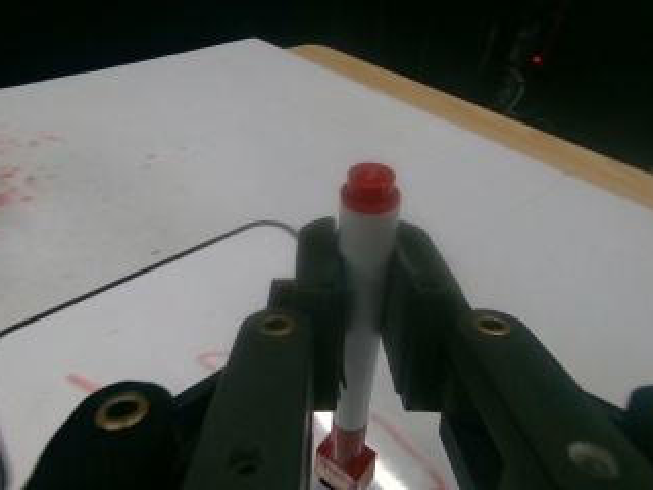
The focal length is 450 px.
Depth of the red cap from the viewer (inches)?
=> That's 3.2 inches.
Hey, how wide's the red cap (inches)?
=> Just about 0.4 inches.
